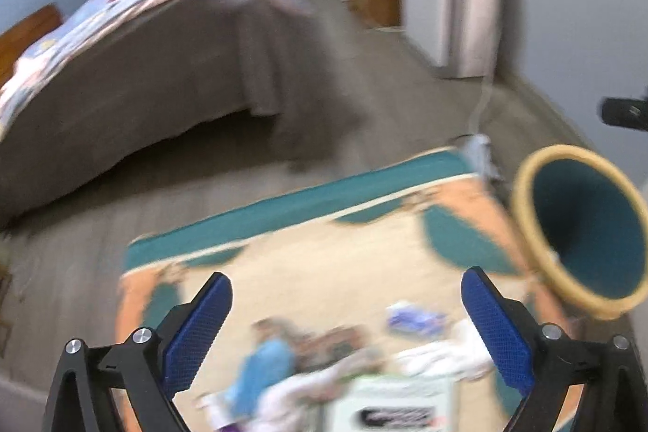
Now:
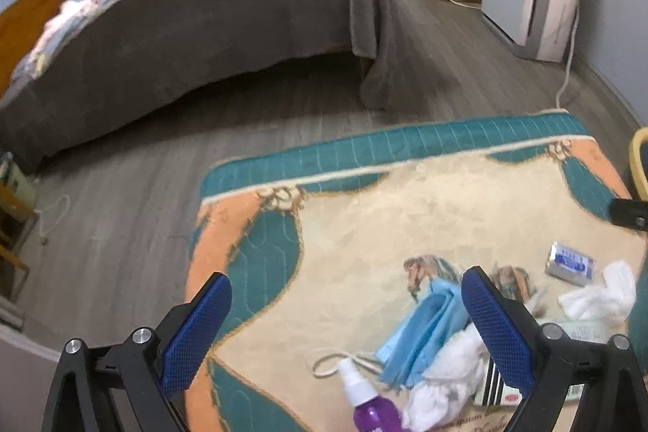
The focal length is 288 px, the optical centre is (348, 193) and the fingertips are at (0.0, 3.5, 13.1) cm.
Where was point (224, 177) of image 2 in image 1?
[133, 255]
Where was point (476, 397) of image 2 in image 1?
out of view
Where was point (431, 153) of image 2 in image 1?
[283, 225]
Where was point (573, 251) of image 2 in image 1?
[419, 308]
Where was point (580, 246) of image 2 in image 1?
[430, 302]
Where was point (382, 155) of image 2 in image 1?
[243, 230]
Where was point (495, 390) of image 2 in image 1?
[321, 431]
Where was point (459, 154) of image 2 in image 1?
[307, 222]
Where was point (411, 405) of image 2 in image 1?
out of view
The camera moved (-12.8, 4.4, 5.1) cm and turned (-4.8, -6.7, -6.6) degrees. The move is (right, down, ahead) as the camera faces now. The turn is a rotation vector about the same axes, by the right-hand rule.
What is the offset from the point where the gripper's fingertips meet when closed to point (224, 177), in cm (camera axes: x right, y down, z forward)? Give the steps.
Match in image 1: (133, 255)
Lens distortion: too large to triangulate
Estimated depth ≈ 30.7 cm
Right of the camera ≈ -14.1 cm
Down from the camera ≈ -1.8 cm
From the fingertips = (right, down, depth) - fingertips = (-14.1, -1.8, 30.7) - (0.0, 3.5, 13.1) = (-14.1, -5.3, 17.6) cm
Between the fingers? no
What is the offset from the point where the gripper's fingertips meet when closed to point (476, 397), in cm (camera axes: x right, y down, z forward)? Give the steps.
Match in image 1: out of view, so can't triangulate
Estimated depth ≈ 15.1 cm
Right of the camera ≈ 9.1 cm
Down from the camera ≈ 14.5 cm
From the fingertips = (right, down, depth) - fingertips = (9.1, 14.5, 15.1) - (0.0, 3.5, 13.1) = (9.1, 11.0, 2.0) cm
Between the fingers? no
